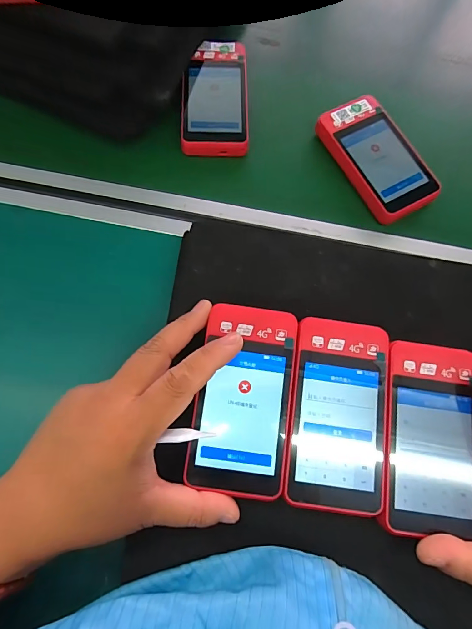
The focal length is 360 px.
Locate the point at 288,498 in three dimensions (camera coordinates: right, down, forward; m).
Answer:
(0.032, 0.112, 0.221)

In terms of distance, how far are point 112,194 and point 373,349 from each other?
0.253 metres

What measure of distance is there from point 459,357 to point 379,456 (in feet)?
0.291

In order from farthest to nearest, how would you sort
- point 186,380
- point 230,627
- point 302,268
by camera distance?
point 302,268 > point 186,380 > point 230,627

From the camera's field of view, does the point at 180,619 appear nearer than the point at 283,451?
Yes

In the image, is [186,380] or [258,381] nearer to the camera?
[186,380]

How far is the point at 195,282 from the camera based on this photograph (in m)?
0.273

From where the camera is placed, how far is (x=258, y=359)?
0.243 meters

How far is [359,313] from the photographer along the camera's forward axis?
10.83 inches

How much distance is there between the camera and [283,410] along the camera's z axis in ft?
0.770

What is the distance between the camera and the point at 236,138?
332mm

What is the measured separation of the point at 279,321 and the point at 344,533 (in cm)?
14.0

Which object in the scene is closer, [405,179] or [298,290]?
[298,290]

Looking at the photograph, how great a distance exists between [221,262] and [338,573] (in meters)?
0.207

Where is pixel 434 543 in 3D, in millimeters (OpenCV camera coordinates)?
(115, 133, 211)

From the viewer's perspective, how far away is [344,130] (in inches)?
13.25

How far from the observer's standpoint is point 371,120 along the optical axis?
0.342 metres

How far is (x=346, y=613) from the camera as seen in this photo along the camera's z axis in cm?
16.3

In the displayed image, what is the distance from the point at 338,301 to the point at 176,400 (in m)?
0.148

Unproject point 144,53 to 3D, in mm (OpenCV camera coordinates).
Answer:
(-72, -206, 287)

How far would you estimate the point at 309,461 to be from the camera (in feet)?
0.747

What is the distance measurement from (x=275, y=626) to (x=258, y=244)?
23.0 cm

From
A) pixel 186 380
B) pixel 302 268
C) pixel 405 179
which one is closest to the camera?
pixel 186 380
